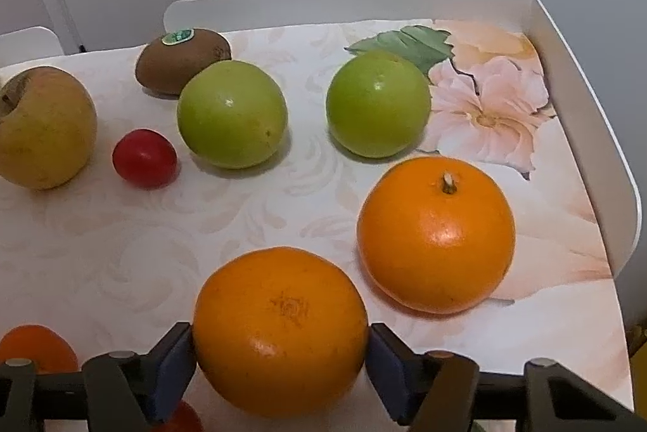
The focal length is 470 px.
Question: Would a 10 cm slot accommodate the large orange at (279, 318) widthwise?
a: Yes b: No
Answer: a

Question: How wide do my fingers need to spread to hold the apple at (377, 98)?
a: 3 cm b: 5 cm c: 2 cm
Answer: b

Question: Which is nearer in depth, the large orange at (279, 318) or the apple at (377, 98)?
a: the large orange b: the apple
Answer: a

Question: For the log: distance between the kiwi at (180, 54) and the large orange at (279, 318)?
a: 202 cm b: 95 cm c: 21 cm d: 44 cm
Answer: c

